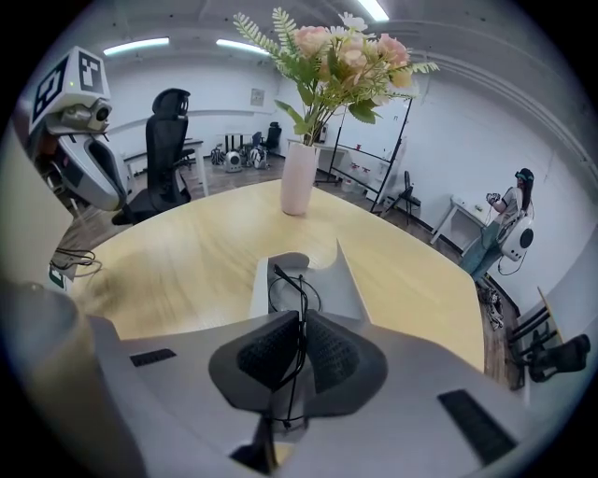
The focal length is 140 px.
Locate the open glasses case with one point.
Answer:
[348,280]

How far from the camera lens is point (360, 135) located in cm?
181.7

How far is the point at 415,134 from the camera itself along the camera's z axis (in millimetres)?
1722

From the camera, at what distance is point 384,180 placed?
166.7cm

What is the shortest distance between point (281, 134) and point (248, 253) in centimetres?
505.7

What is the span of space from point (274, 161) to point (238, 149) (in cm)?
106.2

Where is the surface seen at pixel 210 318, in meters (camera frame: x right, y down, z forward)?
(-0.090, 0.076, 0.115)

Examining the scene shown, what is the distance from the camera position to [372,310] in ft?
0.479

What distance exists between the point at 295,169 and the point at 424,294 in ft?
0.935

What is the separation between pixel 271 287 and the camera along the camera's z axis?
15.0cm

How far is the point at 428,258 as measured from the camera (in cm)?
23.9

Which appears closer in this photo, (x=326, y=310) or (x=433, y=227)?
(x=326, y=310)

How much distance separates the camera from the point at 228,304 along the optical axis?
13.0cm

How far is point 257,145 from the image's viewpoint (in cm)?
373.8

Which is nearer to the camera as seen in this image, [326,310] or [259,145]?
[326,310]

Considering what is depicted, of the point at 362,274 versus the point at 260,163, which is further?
the point at 260,163

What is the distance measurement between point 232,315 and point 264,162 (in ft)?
11.809

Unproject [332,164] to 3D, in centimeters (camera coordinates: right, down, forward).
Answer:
(58.9, -153.8, 261.3)
